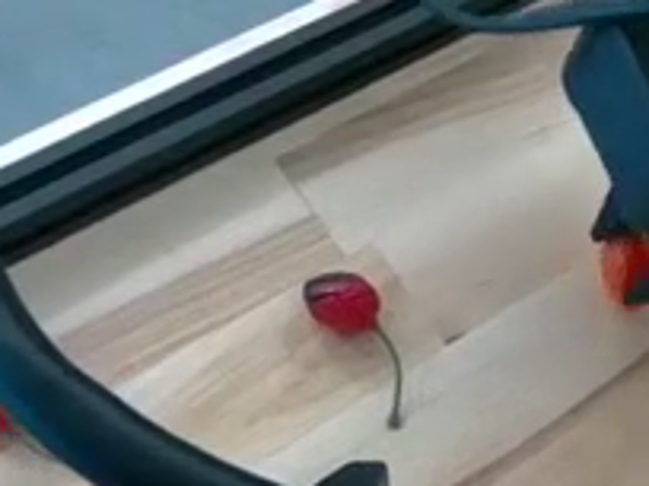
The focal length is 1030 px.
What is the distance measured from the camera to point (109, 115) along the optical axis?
13.77 inches

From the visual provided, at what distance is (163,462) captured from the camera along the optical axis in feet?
0.26

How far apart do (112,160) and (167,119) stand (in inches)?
0.90

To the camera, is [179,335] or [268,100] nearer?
[179,335]

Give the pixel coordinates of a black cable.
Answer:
[14, 382]

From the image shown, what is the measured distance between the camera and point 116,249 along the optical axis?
34.5cm

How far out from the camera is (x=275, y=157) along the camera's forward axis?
35.9 centimetres

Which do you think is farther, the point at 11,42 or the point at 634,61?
the point at 11,42

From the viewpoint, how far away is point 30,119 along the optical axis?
4.630ft

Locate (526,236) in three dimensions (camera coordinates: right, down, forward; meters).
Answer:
(0.067, -0.002, 0.339)

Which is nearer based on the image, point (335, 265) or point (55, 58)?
point (335, 265)

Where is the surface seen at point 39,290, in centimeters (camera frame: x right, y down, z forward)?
(-8.5, 1.6, 33.9)

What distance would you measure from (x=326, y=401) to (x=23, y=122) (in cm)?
117.0

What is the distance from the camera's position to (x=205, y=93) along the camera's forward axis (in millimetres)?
350

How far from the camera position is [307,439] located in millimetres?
309

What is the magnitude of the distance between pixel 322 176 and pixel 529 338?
0.292 feet

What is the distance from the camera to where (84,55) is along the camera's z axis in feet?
4.79

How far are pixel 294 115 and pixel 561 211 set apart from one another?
0.10 m
